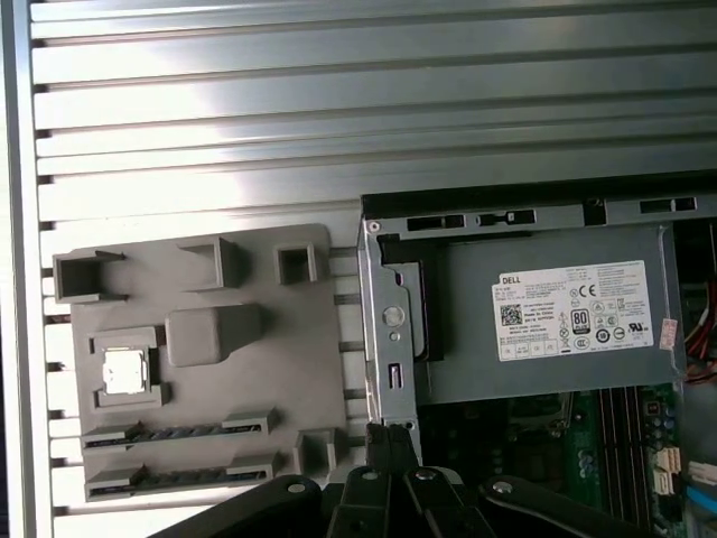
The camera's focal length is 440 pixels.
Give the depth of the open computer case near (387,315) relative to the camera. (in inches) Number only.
8.0
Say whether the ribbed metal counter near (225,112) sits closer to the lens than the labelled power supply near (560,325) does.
no
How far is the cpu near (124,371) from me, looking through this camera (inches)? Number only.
13.8
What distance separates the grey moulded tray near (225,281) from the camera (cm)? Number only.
33.4
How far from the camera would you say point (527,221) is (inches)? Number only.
8.2
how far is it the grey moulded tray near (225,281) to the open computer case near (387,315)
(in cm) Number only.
17.5
